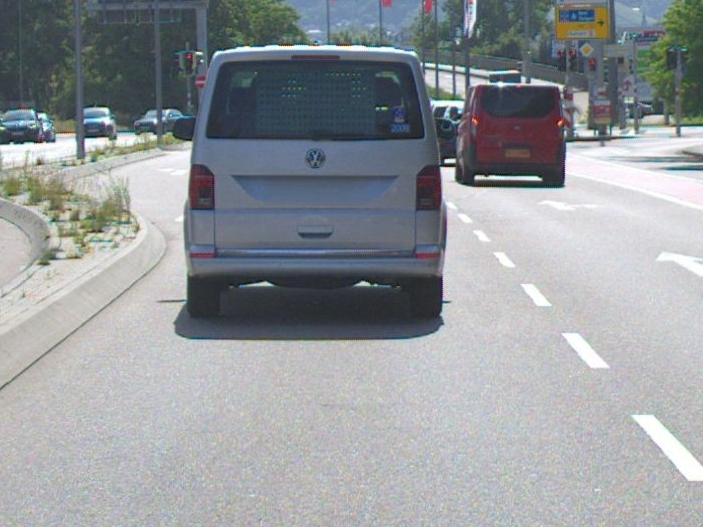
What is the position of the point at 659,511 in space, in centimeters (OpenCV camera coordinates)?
(118, 94, 1314)

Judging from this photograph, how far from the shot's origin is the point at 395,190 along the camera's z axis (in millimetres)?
23353

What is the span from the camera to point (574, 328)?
935 inches

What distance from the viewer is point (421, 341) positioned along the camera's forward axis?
73.1ft

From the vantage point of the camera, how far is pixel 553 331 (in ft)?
76.7

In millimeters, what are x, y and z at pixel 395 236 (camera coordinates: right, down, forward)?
(296, -184, 23332)

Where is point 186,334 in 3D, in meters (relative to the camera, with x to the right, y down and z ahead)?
(-1.10, 0.47, 22.92)

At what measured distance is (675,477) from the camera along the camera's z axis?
14373 mm

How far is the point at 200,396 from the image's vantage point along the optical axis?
18.2 m

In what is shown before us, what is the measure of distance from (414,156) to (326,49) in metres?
0.95

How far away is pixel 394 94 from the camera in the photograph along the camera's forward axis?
23474 millimetres

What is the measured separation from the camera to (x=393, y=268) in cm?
2327

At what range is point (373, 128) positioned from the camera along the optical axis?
23.4 metres
